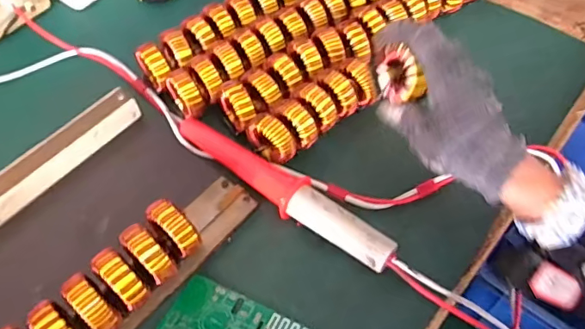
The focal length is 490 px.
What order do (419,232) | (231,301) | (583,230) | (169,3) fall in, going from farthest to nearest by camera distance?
1. (169,3)
2. (419,232)
3. (231,301)
4. (583,230)

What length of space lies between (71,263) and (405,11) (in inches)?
16.86

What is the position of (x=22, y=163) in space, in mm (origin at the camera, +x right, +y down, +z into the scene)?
(-247, -1, 448)

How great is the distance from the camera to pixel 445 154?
357 mm

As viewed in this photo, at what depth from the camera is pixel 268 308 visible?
411 mm

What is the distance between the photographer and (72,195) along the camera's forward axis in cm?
46.3

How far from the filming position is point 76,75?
0.554 metres

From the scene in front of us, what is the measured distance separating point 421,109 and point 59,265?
1.105 ft

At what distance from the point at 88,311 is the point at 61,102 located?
0.910ft

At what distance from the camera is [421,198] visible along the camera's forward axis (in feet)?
1.518

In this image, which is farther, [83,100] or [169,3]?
[169,3]

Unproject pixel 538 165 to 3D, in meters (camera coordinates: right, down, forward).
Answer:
(0.177, 0.001, 0.351)

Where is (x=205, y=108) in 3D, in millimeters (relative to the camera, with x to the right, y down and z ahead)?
(-91, -58, 511)

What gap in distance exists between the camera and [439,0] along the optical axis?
56.8 cm

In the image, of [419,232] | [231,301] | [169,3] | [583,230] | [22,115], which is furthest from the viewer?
[169,3]

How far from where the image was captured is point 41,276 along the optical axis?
432 mm

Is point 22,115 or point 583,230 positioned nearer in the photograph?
point 583,230

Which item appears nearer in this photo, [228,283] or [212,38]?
[228,283]

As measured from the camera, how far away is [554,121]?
57.5cm

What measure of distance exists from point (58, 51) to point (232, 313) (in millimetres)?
369

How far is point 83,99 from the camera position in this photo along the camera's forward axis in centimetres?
54.4

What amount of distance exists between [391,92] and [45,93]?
0.383 metres

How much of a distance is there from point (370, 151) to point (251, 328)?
0.697 feet
